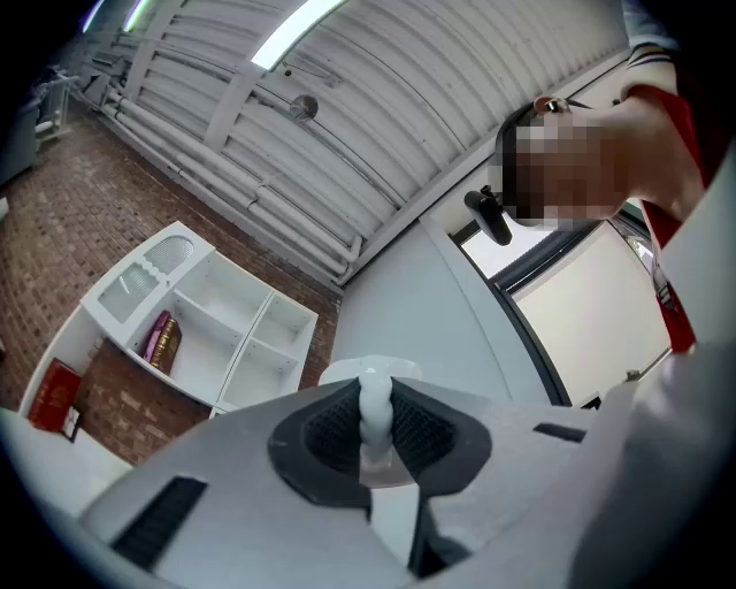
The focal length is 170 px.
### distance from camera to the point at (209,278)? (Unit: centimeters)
86.1 cm.

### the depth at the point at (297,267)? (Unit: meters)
1.630 m.

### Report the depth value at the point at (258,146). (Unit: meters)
1.158 m.

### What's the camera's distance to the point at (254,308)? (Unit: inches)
40.1 in.

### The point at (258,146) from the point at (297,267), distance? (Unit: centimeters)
124.9 cm.

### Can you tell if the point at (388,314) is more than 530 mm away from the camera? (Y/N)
Y.

